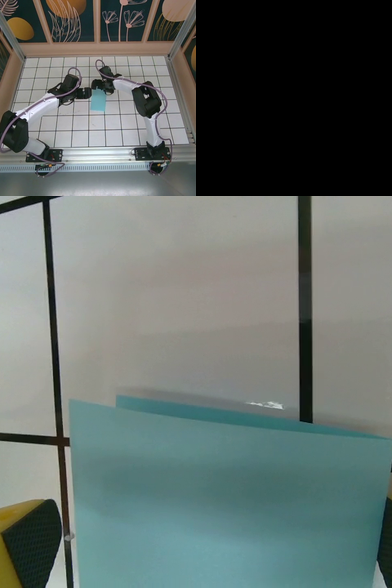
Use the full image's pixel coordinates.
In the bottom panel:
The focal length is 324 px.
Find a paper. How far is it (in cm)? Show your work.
Position in the image: (223, 506)
Endpoints: (74, 492), (387, 492)
Span in the image = 387 − 74 = 313 px
Real span ≈ 11.1 cm
Distance from the camera = focal length × real span ÷ span in the image = 324 × 11.1 ÷ 313 = 11.5 cm
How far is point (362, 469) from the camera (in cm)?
9.1
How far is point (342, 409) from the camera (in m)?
0.10
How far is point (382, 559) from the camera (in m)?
0.09
